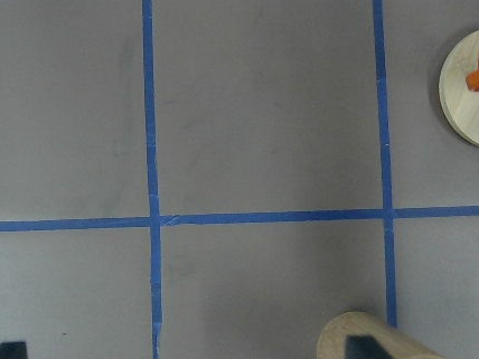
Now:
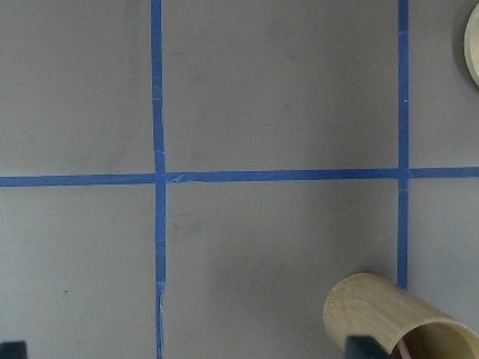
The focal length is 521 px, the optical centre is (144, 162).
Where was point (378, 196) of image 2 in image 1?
[365, 236]
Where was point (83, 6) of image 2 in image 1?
[80, 59]
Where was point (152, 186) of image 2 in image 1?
[147, 229]
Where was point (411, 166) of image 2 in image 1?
[395, 206]
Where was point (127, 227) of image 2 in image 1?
[123, 269]
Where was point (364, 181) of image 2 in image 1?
[350, 222]
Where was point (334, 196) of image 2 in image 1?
[322, 236]
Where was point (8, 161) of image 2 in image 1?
[8, 207]
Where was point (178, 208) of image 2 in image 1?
[172, 250]
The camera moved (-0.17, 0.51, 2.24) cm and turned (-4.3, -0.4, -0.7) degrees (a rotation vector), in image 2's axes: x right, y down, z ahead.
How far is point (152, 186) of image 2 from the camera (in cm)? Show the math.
In image 1: (147, 229)
Lens distortion: small
With the camera's turn undone = (147, 229) rotated by (4.3, 0.4, 0.7) degrees = (150, 190)
Parallax in y = 190 - 186 = 4 px, too small to triangulate
Depth ≈ 50.5 cm
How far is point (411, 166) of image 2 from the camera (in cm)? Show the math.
In image 1: (395, 206)
Lens distortion: small
With the camera's turn undone = (395, 206) rotated by (4.3, 0.4, 0.7) degrees = (398, 170)
Parallax in x = 398 - 411 = -13 px
Pixels from centre = 398 - 144 = 254 px
Depth = (focal length * move right - pixels from centre * move ahead) / parallax = (521 * (-0.17) - 254 * 2.24) / (-13) = (-88.57 - 568.96) / (-13) = -657.53 / (-13) = 50.6 cm
